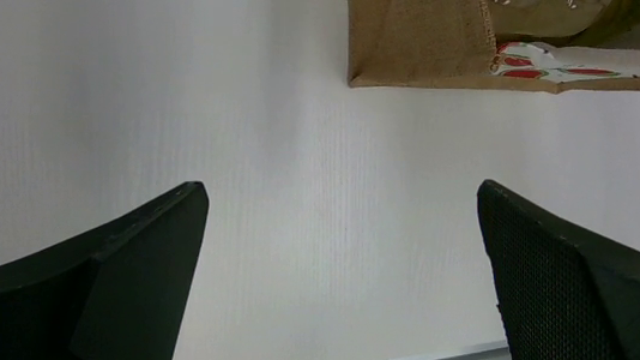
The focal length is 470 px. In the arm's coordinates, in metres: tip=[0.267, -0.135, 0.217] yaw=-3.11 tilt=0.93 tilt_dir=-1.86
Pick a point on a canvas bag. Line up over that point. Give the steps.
Canvas bag: pixel (420, 21)
Spot straight below the gripper: (230, 157)
Gap right in the picture ≈ 0.096 m
Gap up in the picture ≈ 0.085 m
Picture right, in the arm's axes = (cos(yaw), sin(yaw)) = (cos(-3.11), sin(-3.11)) = (-1.000, -0.032)
Picture up, in the arm's axes = (-sin(yaw), cos(yaw)) = (0.032, -1.000)
Move = gap right · picture right + gap up · picture up = 0.096 · (-1.000, -0.032) + 0.085 · (0.032, -1.000) = (-0.093, -0.088) m
New position = tip + move = (0.267, -0.135) + (-0.093, -0.088) = (0.174, -0.223) m
Distance to move = √((-0.093)² + (-0.088)²) = 0.128 m
Lined up already (within 0.02 m)? 0.128 ≥ 0.02, so no
